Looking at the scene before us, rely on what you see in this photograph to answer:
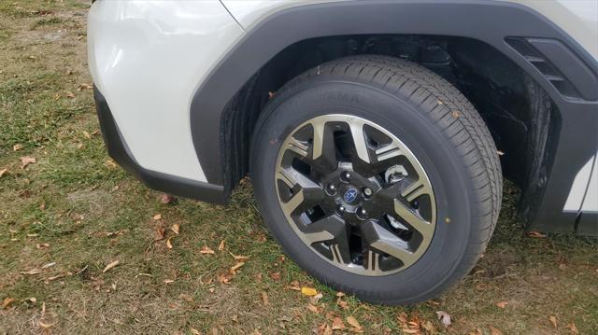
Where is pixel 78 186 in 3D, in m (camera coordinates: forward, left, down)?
(3.11, 1.29, 0.11)

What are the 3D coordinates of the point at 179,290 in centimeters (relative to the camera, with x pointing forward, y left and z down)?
(240, 54, 56)

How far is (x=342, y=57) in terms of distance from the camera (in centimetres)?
207

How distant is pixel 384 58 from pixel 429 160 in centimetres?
42

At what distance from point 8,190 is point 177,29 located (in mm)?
1809

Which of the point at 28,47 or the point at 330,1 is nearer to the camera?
the point at 330,1

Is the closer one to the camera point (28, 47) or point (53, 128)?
point (53, 128)

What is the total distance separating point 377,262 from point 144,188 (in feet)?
5.13

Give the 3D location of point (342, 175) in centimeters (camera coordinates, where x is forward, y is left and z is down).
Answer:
(205, -17, 3)

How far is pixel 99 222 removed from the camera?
281 centimetres

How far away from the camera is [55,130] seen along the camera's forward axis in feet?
12.1

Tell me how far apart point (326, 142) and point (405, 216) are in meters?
0.40

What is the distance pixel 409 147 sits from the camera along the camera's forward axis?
186 centimetres

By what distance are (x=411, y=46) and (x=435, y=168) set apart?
0.55 metres

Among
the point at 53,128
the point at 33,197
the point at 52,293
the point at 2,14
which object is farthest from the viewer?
the point at 2,14

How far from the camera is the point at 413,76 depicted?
6.19 feet

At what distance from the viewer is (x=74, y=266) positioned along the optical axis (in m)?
2.52

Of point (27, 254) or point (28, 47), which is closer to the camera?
point (27, 254)

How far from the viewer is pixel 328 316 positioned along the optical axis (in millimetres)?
2260

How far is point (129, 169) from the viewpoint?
2.38 meters

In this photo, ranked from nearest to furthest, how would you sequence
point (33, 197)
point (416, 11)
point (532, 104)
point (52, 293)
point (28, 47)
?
point (416, 11) → point (532, 104) → point (52, 293) → point (33, 197) → point (28, 47)

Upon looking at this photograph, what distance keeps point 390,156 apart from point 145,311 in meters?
1.25

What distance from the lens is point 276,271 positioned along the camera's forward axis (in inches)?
98.7
